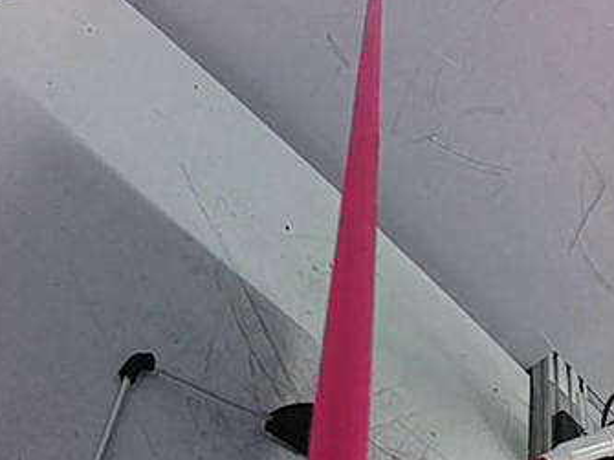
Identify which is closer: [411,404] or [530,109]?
[411,404]

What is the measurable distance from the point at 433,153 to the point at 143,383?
17.36 inches

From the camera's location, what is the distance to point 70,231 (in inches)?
15.92

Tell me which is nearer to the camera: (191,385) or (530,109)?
(191,385)

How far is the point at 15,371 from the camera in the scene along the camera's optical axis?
30.9cm

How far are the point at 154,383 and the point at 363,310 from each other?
1.018ft

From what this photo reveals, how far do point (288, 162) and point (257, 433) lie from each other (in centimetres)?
34.7

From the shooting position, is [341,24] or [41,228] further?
[341,24]

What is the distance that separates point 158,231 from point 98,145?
0.305ft

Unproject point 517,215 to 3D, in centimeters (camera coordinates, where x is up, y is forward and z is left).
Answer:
(1.8, 67.8, -23.8)

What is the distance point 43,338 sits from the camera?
335 millimetres

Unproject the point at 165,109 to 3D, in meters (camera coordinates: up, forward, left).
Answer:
(0.118, 0.587, 0.136)

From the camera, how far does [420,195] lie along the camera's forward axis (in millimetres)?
707

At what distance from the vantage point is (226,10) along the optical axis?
0.700 m

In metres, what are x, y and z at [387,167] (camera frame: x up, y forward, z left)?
(0.071, 0.707, -0.092)

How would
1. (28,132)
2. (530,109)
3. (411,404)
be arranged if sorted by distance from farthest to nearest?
1. (530,109)
2. (411,404)
3. (28,132)

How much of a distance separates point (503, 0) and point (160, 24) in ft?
1.326

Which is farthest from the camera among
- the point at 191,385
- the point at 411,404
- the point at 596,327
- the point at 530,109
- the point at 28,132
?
the point at 596,327

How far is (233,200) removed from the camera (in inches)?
21.81

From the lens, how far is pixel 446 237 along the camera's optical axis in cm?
71.6

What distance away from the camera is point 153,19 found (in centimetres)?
73.0

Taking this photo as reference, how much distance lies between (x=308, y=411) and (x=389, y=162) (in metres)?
0.365

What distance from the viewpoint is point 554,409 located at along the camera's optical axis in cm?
65.3
